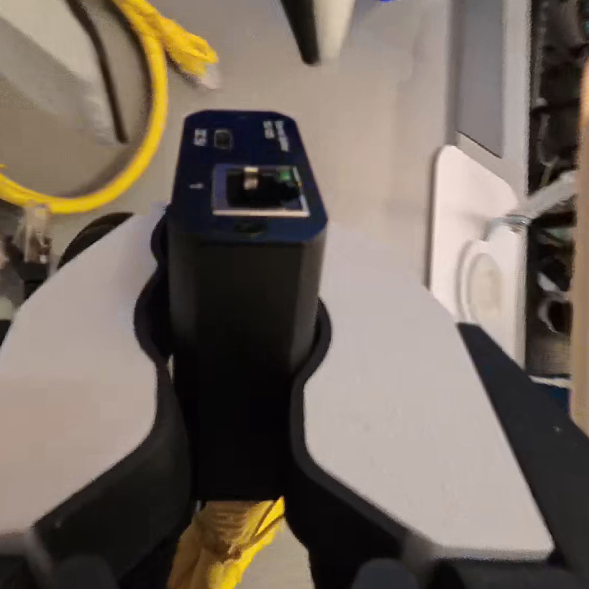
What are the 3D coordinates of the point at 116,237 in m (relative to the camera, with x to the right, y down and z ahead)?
(-0.035, -0.011, 0.109)

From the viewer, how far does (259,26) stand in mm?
323

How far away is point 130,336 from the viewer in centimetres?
8.7

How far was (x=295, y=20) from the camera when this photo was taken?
0.360 ft

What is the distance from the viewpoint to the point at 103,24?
0.245 metres

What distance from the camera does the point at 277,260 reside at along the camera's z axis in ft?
0.238

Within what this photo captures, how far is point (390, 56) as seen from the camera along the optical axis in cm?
43.1

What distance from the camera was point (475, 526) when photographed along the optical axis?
0.223ft

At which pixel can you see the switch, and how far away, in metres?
[247, 246], 0.071 metres

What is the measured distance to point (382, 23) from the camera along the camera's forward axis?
423 mm
